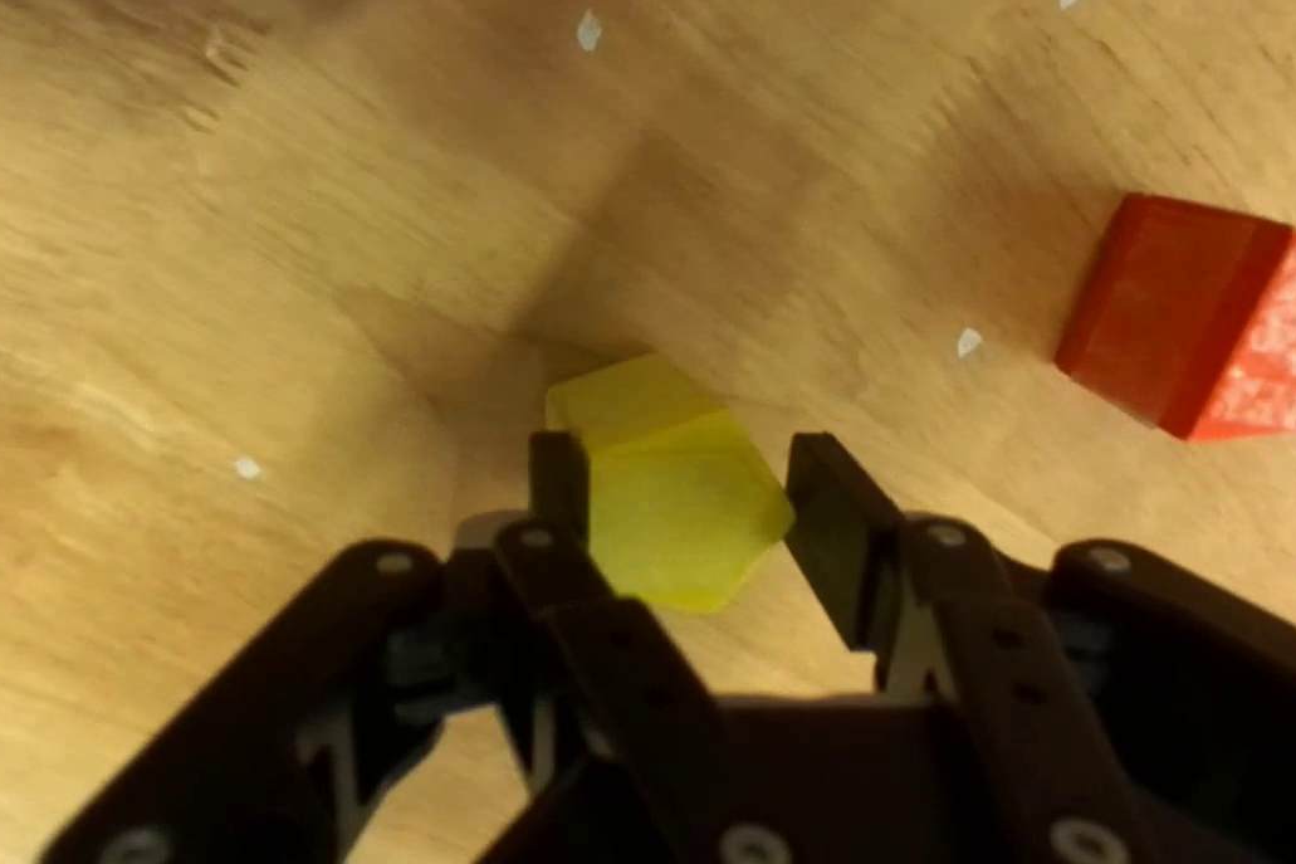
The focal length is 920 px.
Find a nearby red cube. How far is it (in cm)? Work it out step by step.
Position in the image: (1188, 317)
Edges: (1181, 439), (1236, 211)
Apparent size = √((1236 - 1181)² + (439 - 211)²) = 235 px
Actual size ≈ 4.2 cm
Depth = focal length × actual size / apparent size = 920 × 4.2 / 235 = 16.4 cm
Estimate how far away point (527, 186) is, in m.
0.17
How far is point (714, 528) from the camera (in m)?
0.16
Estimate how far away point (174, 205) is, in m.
0.17
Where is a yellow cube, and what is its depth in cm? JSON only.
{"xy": [683, 527], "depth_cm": 15.8}
